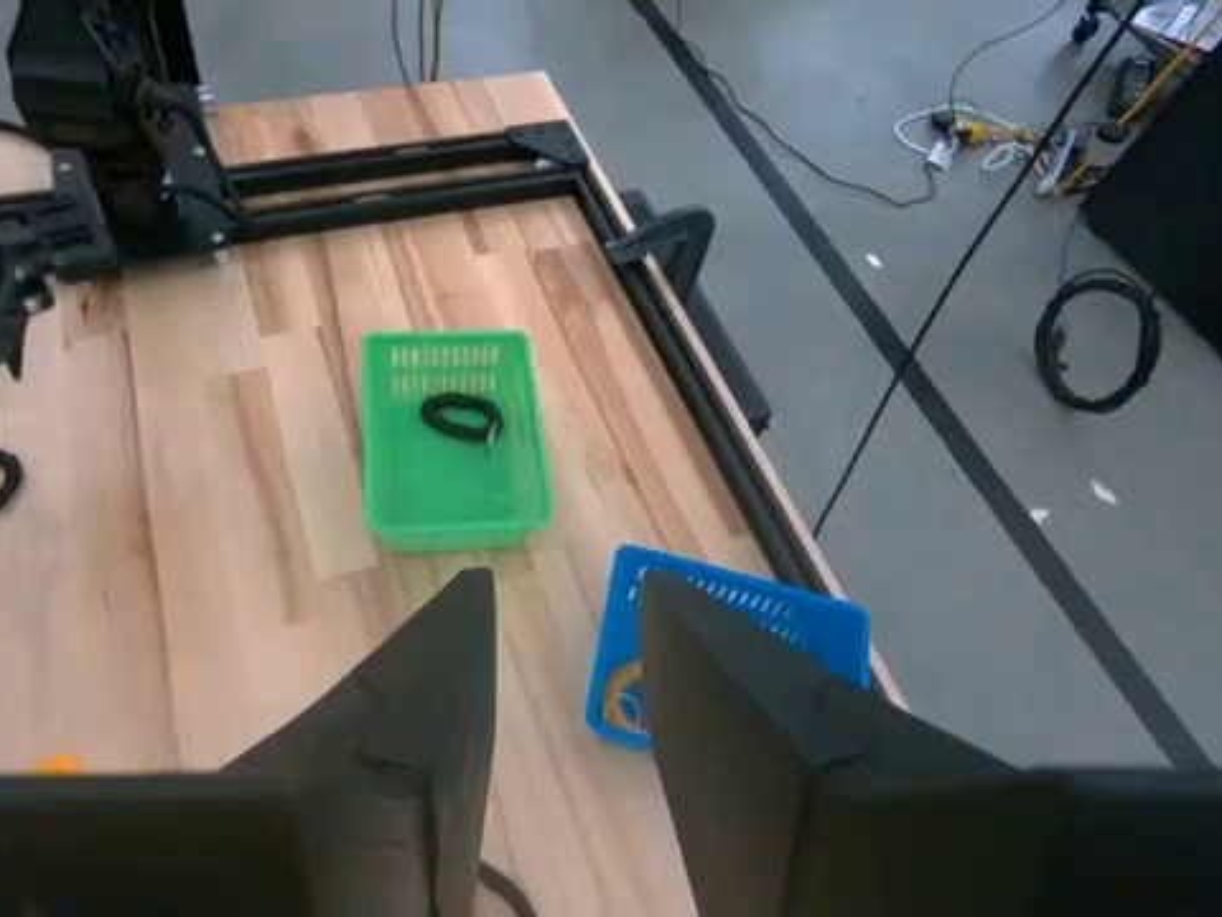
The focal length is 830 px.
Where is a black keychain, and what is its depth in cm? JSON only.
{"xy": [444, 403], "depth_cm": 59.8}
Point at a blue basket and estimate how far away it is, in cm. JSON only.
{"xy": [818, 622], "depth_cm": 49.8}
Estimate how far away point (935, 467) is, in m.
1.702
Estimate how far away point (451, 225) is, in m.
0.710
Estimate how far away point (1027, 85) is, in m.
2.534
